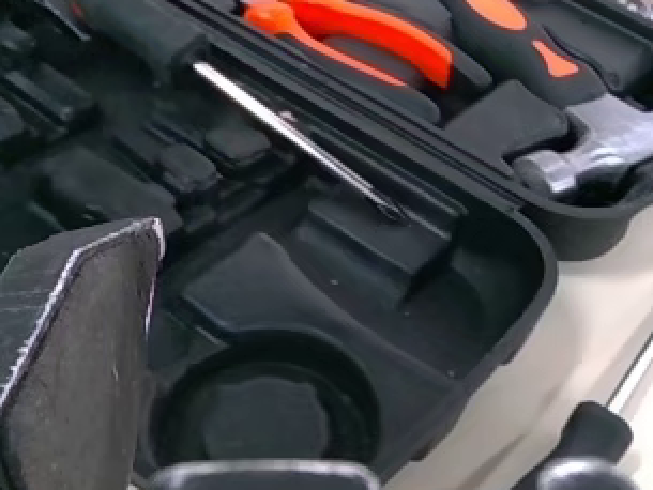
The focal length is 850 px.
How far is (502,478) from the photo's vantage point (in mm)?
234

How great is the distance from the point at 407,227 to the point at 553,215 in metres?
0.047

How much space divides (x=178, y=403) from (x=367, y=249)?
7.5 cm

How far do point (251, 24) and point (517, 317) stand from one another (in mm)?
155

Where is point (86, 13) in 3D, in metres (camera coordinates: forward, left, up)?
(0.300, 0.083, 0.082)

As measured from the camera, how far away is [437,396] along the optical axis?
0.223 metres

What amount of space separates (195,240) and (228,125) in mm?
49

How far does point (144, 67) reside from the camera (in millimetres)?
313

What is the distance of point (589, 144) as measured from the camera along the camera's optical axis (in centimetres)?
30.0

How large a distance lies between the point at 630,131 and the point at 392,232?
10.5 cm

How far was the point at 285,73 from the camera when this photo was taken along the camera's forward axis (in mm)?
309

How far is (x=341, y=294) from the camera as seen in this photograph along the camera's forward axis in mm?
253

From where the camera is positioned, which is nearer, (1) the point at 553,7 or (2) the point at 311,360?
(2) the point at 311,360

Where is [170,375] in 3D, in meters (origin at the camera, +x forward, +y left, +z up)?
(0.228, 0.041, -0.034)

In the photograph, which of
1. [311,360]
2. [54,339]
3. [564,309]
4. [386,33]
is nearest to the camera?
[54,339]

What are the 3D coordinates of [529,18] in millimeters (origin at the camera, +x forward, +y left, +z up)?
(344, -85, 94)

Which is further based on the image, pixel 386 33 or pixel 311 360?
pixel 386 33

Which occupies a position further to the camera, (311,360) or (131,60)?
(131,60)

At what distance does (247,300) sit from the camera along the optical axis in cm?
24.2

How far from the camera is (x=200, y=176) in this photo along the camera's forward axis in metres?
0.276

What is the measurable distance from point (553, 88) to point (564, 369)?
0.372ft

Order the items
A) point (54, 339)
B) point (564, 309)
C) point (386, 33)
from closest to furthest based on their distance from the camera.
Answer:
point (54, 339) < point (564, 309) < point (386, 33)

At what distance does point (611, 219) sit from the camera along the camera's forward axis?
0.883 ft
